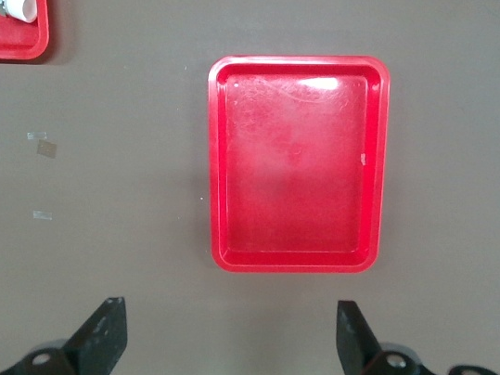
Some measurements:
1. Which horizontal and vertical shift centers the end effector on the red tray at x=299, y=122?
7.6 cm right / 9.8 cm up
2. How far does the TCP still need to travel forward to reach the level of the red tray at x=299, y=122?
around 40.5 cm
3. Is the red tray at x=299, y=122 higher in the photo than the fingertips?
yes
